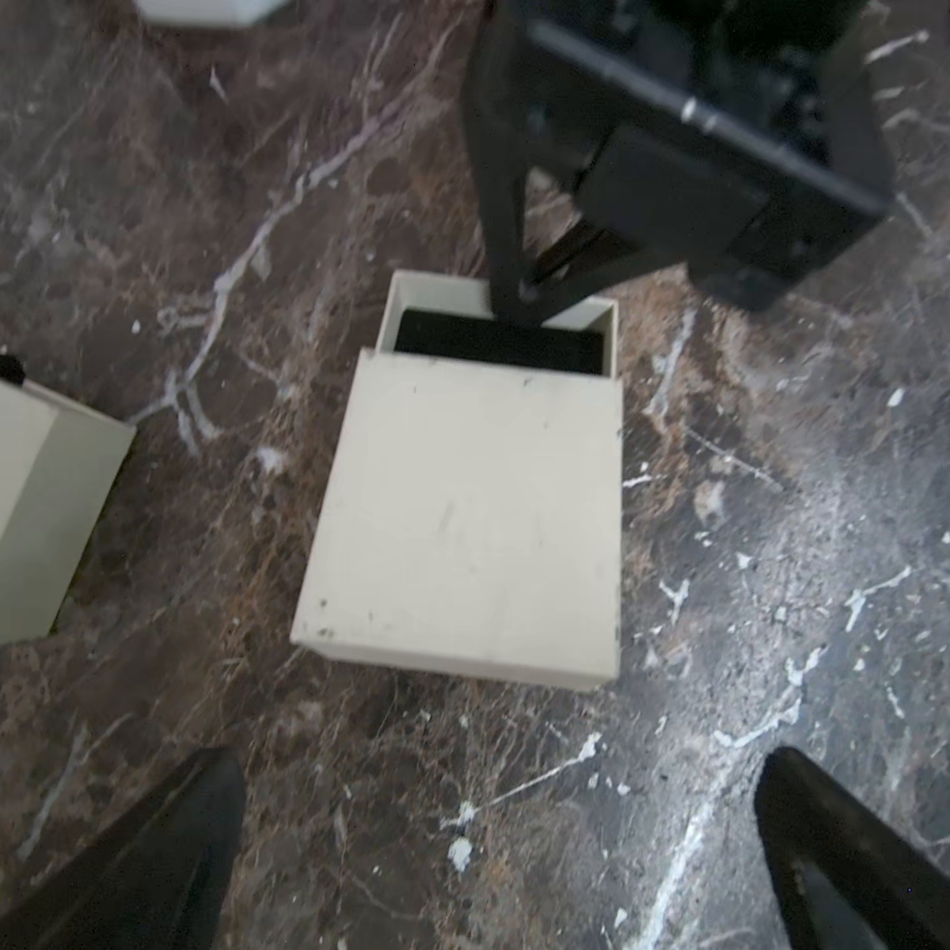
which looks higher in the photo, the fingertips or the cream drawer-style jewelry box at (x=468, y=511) the cream drawer-style jewelry box at (x=468, y=511)
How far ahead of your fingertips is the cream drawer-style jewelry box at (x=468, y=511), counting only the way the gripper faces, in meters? 0.057
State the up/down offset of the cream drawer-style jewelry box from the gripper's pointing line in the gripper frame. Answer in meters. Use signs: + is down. -0.018
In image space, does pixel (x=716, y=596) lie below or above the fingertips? above
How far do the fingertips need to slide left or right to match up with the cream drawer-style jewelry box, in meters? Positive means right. -0.007
